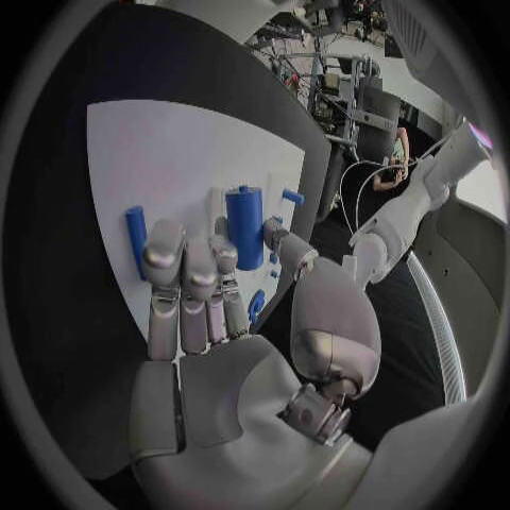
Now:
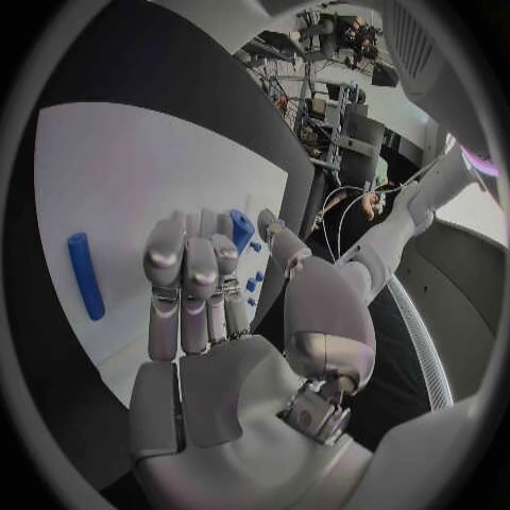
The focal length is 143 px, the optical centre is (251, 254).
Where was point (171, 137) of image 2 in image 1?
[198, 126]
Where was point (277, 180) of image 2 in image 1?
[295, 158]
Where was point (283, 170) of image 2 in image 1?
[300, 148]
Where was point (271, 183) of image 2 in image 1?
[289, 161]
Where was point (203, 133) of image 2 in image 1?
[225, 120]
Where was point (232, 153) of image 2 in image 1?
[251, 136]
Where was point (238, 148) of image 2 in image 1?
[257, 130]
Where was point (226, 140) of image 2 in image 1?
[246, 125]
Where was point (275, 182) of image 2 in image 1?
[293, 160]
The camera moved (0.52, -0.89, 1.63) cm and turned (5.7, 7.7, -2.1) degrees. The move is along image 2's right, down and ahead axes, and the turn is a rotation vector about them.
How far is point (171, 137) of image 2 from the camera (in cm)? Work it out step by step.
Match in image 1: (198, 126)
Lens distortion: too large to triangulate
Depth by eye ~ 9.1 cm
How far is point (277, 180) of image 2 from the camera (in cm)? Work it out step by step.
Match in image 1: (295, 158)
Lens distortion: too large to triangulate
Depth by eye ~ 28.1 cm
